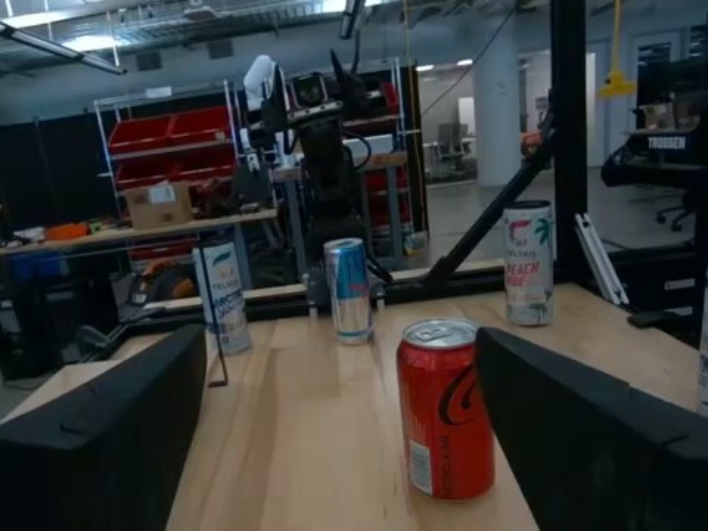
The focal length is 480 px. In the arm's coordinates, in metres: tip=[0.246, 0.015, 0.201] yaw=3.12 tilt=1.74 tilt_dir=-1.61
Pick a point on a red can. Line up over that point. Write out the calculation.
Red can: at (447, 409)
Going straight down, the gripper lands: below the image
Gap right in the image ≈ 0.065 m
Gap up in the image ≈ 0.188 m
Image right, in the arm's axes = (cos(yaw), sin(yaw)) = (cos(3.12), sin(3.12)) = (-1.000, 0.022)
Image up, in the arm's axes = (-sin(yaw), cos(yaw)) = (-0.022, -1.000)
Move = gap right × image right + gap up × image up = 0.065 × (-1.000, 0.022) + 0.188 × (-0.022, -1.000) = (-0.069, -0.187) m
Goal = tip + move = (0.246, 0.015) + (-0.069, -0.187) = (0.177, -0.172) m
Distance to move = √((-0.069)² + (-0.187)²) = 0.199 m
Lined up to begin with (within 0.02 m)? 0.199 ≥ 0.02, so no
